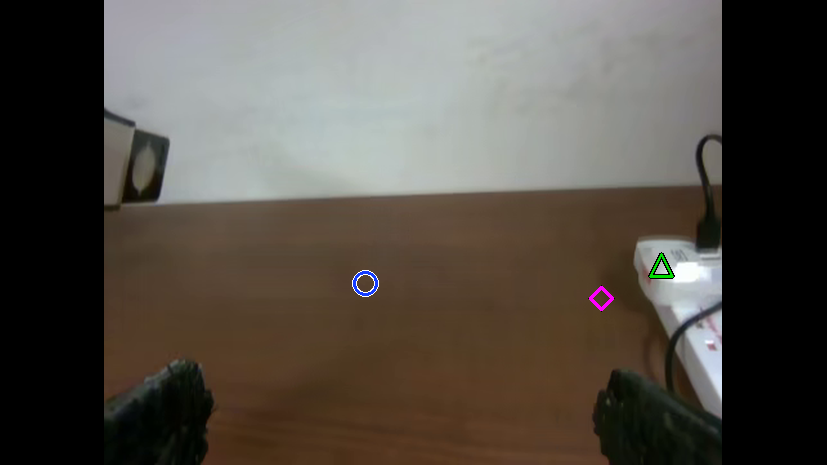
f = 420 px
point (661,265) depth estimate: 32.8 cm.
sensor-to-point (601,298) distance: 38.9 cm.
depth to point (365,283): 45.0 cm.
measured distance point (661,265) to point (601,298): 7.3 cm.
